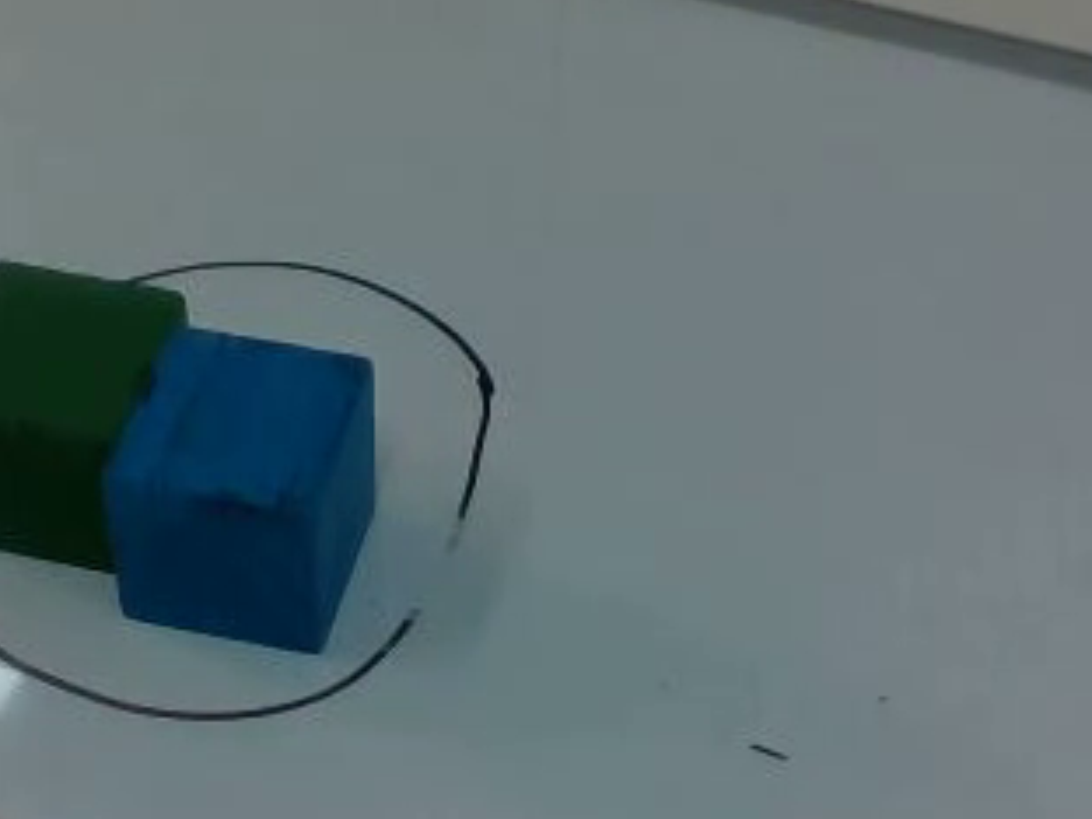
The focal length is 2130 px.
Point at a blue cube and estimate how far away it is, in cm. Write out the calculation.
Position in the image: (236, 488)
Opposite edges: (216, 633), (265, 340)
Apparent size = √((265 - 216)² + (633 - 340)²) = 297 px
Actual size ≈ 6.7 cm
Depth = focal length × actual size / apparent size = 2130 × 6.7 / 297 = 48.1 cm
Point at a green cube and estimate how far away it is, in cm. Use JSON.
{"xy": [33, 390], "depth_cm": 47.7}
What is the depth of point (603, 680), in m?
0.480
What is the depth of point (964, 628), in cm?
48.6
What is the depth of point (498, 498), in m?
0.518
